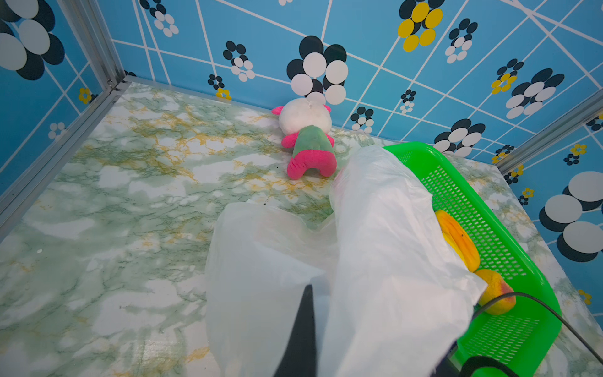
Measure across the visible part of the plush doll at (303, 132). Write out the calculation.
Real size ≈ 15.9 cm
Edges: (299, 98), (308, 168)
Apparent size = √((308 − 299)² + (168 − 98)²) = 71 px
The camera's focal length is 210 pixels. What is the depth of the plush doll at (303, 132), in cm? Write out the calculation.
Distance from the camera = focal length × real size ÷ apparent size = 210 × 15.9 ÷ 71 = 47.0 cm
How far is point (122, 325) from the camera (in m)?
0.260
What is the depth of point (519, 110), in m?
0.601
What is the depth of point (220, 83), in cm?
52.3
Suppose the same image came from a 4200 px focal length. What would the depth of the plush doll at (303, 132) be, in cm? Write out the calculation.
Distance from the camera = focal length × real size ÷ apparent size = 4200 × 15.9 ÷ 71 = 940.6 cm
